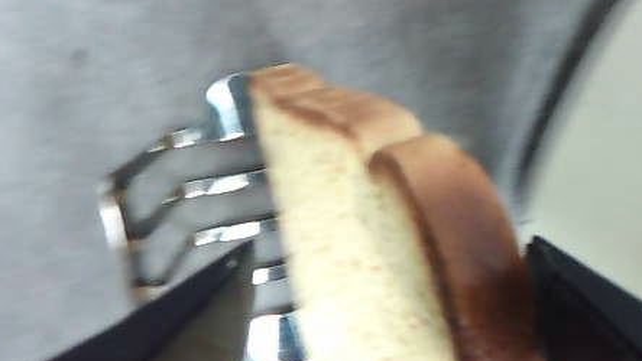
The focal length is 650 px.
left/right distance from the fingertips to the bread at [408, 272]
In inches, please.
Laterally, the bread at [408, 272] lies away from the gripper tips by 0.1in right.
